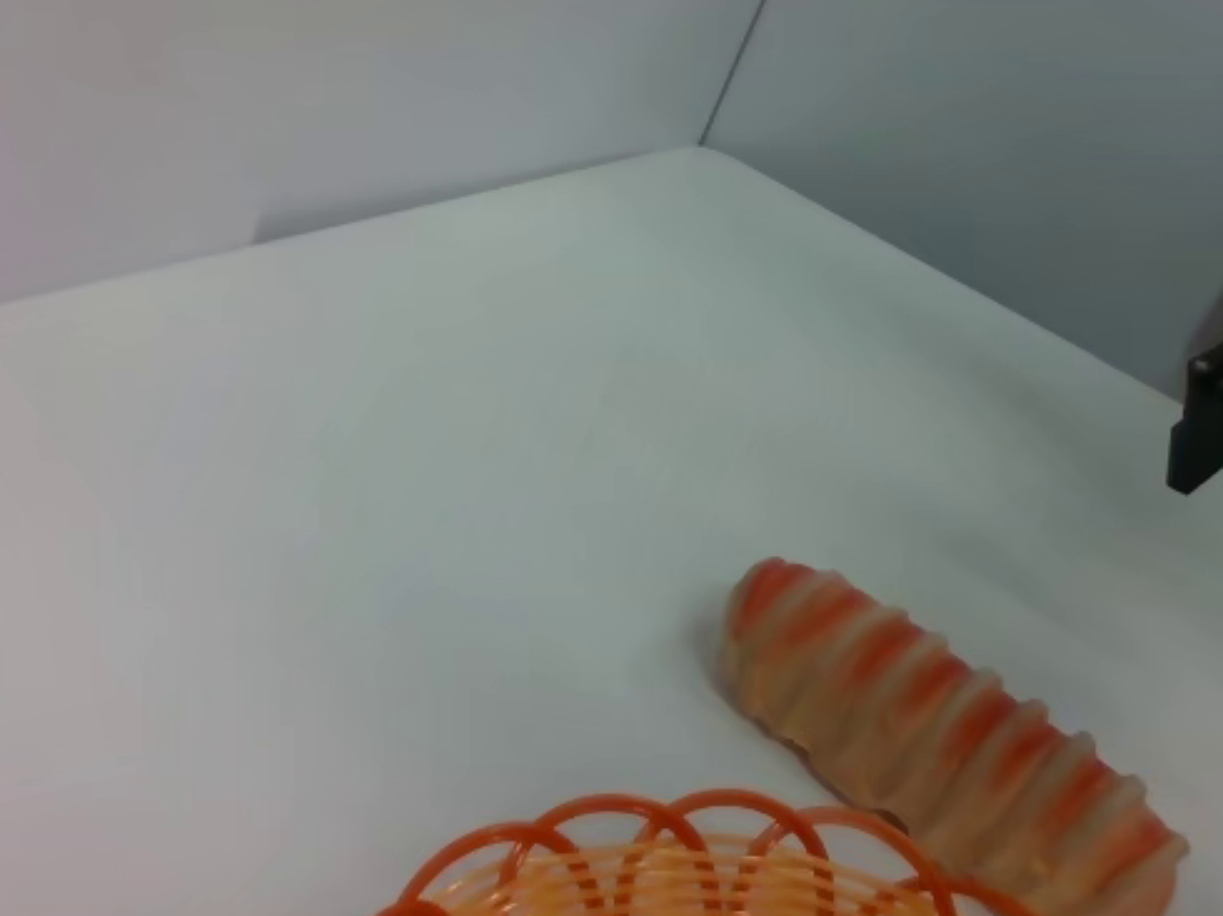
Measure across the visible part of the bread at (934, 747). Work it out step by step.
Physical size ≈ 13.2 cm
Edge pixels: (726, 608), (1167, 902)
Apparent size = √((1167 - 726)² + (902 - 608)²) = 530 px
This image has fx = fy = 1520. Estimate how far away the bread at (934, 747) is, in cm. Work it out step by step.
Depth = focal length × physical size / apparent size = 1520 × 13.2 / 530 = 37.9 cm
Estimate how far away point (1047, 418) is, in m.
0.694
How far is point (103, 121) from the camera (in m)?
0.451
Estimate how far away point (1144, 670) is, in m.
0.528
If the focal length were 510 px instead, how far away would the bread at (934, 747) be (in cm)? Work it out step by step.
Depth = focal length × physical size / apparent size = 510 × 13.2 / 530 = 12.7 cm
